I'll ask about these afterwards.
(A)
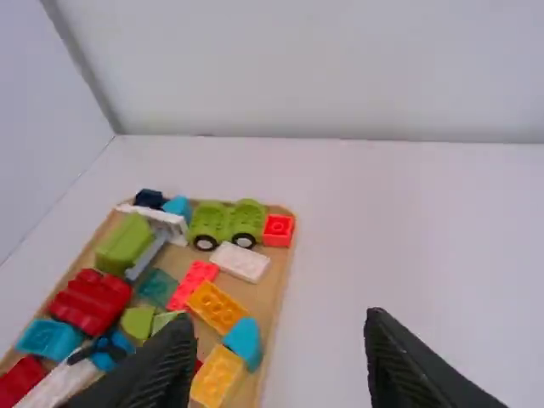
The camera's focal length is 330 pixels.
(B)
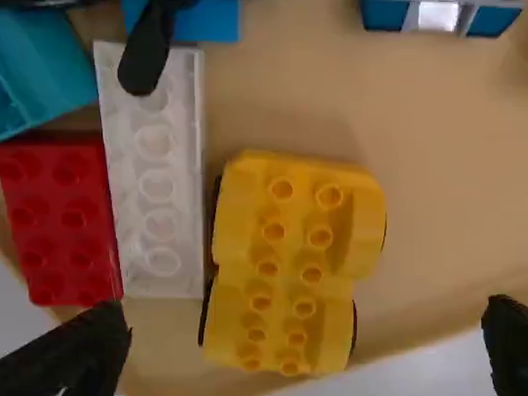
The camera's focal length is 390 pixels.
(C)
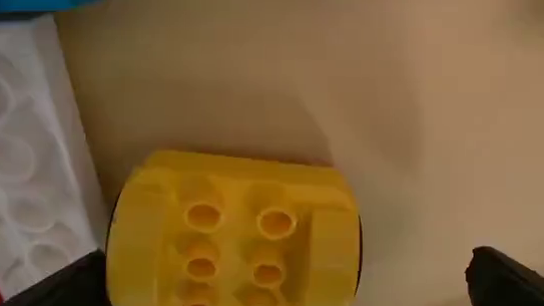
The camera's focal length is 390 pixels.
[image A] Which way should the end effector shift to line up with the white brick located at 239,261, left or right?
Left.
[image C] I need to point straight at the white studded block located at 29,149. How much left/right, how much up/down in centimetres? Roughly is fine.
6 cm to the left, then 3 cm up.
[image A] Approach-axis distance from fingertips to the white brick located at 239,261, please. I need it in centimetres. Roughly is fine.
24 cm.
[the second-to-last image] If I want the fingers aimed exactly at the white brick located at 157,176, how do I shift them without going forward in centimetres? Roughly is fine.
5 cm to the left, then 1 cm up.
